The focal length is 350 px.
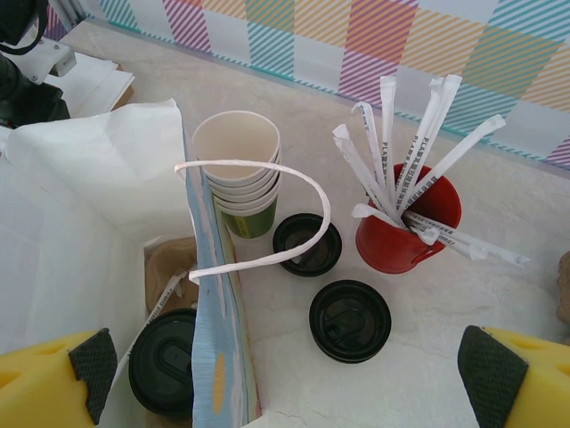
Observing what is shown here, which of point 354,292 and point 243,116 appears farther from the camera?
point 354,292

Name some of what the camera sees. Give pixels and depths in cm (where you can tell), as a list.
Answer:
- brown pulp tray [169, 263]: 44.2 cm
- open paper bag [214, 357]: 17.6 cm
- red cup [410, 227]
- takeout coffee [165, 361]: 30.0 cm

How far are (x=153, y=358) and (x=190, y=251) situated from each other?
16.1 cm

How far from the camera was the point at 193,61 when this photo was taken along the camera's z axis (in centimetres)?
65.5

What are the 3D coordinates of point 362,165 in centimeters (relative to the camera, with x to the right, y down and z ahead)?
(7.9, -4.8, 34.0)

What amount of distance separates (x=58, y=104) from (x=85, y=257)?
239 millimetres

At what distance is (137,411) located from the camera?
0.32 meters

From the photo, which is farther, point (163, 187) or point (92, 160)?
point (163, 187)

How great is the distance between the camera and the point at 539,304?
435 millimetres

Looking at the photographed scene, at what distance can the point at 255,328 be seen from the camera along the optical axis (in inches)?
16.88

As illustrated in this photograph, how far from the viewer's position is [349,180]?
1.726 feet

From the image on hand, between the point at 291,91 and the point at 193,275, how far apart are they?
1.656 feet

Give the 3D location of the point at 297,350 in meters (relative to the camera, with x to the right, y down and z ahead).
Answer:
(0.019, 0.161, 0.416)

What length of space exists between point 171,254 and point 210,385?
0.29 meters

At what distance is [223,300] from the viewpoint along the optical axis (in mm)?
239

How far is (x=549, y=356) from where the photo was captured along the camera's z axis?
0.07 m

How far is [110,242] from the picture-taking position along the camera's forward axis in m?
0.35

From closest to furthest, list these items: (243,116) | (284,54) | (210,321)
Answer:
(210,321) < (243,116) < (284,54)
